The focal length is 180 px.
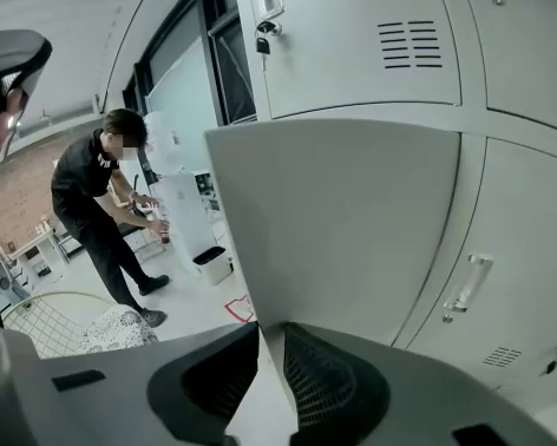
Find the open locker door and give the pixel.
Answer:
[336, 225]

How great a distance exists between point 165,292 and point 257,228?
1.671 metres

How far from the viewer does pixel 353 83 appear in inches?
7.35

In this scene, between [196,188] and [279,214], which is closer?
[279,214]

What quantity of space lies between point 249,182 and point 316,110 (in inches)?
8.44

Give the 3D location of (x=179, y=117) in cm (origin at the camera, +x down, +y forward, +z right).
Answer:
(-117.7, 166.4, -106.0)

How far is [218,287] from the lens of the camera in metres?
1.305

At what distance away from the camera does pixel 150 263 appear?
177.7cm

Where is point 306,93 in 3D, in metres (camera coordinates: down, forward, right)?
(-0.185, 0.226, 0.040)

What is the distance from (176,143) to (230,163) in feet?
4.692

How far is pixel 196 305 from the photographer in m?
1.165

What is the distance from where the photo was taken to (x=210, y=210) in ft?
5.441

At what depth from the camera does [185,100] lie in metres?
1.500

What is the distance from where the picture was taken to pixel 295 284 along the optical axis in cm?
10.2

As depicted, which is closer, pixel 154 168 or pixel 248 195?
pixel 248 195

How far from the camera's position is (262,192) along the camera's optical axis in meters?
0.087

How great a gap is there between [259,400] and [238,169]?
75.6cm

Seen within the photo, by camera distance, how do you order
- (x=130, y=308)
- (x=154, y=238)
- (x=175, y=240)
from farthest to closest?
(x=154, y=238)
(x=175, y=240)
(x=130, y=308)
